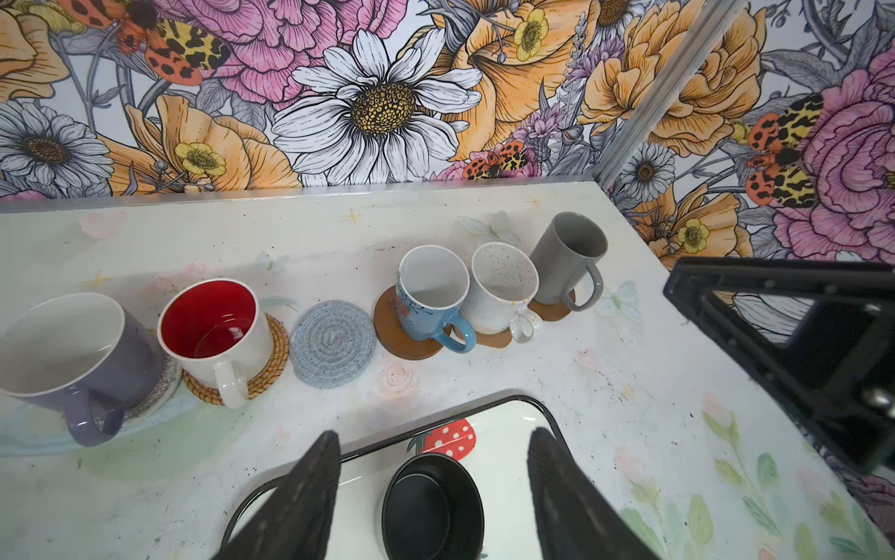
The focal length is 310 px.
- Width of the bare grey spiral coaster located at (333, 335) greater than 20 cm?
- nope
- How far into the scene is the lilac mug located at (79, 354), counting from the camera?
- 31.8 cm
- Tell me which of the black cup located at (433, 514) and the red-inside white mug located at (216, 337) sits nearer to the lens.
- the black cup
